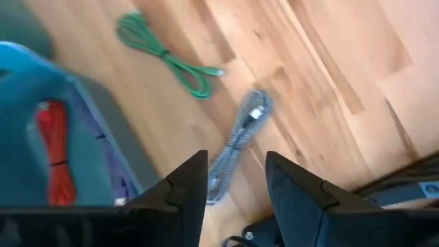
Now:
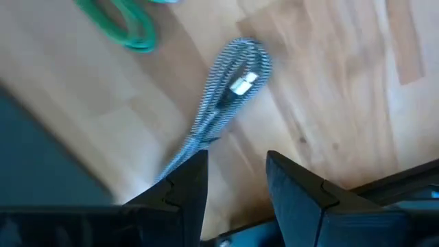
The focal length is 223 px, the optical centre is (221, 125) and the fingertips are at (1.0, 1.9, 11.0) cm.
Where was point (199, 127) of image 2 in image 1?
[231, 139]
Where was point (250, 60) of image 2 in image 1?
[260, 100]
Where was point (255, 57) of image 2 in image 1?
[262, 99]
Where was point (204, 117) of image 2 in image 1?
[234, 132]
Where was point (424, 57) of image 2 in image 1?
[360, 97]
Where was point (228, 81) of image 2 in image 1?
[248, 112]
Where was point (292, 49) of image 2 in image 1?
[284, 97]
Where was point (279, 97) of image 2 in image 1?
[280, 124]
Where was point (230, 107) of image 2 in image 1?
[250, 127]
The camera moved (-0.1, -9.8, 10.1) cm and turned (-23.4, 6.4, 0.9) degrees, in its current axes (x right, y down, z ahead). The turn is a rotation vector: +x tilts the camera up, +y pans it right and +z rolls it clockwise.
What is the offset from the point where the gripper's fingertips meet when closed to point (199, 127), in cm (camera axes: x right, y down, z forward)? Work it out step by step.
In image 1: (231, 139)
Lens distortion: small
With the camera's turn undone = (231, 139) rotated by (23.4, -6.4, -0.9) degrees = (205, 45)
Parallax in y = 45 - 127 = -82 px
Pixels from centre = 45 - 125 = -80 px
Depth = (focal length * move down - pixels from centre * move ahead) / parallax = (223 * (-9.8) - (-80) * 10.1) / (-82) = (-2185.4 - (-808)) / (-82) = -1377.4 / (-82) = 16.8 cm
Right of the camera = (x - centre x) * depth / focal length = (199 - 221) * 16.8 / 223 = -1.7 cm
Down from the camera = (y - centre y) * depth / focal length = (127 - 125) * 16.8 / 223 = 0.2 cm
From the fingertips = (right, down, depth) - fingertips = (-1.7, 0.2, 16.8) - (1.0, 1.9, 11.0) = (-2.7, -1.7, 5.8) cm
Between the fingers? no
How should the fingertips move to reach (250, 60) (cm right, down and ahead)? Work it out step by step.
In image 1: (260, 100)
Lens distortion: small
With the camera's turn undone = (260, 100) rotated by (23.4, -6.4, -0.9) degrees = (237, -2)
Parallax in y = -2 - 60 = -62 px
Pixels from centre = -2 - 125 = -127 px
Depth = (focal length * move down - pixels from centre * move ahead) / parallax = (223 * (-9.8) - (-127) * 10.1) / (-62) = (-2185.4 - (-1282.7)) / (-62) = -902.7 / (-62) = 14.6 cm
Right of the camera = (x - centre x) * depth / focal length = (250 - 221) * 14.6 / 223 = 1.9 cm
Down from the camera = (y - centre y) * depth / focal length = (60 - 125) * 14.6 / 223 = -4.3 cm
From the fingertips = (right, down, depth) - fingertips = (1.9, -4.3, 14.6) - (1.0, 1.9, 11.0) = (0.9, -6.2, 3.6) cm
Between the fingers? no
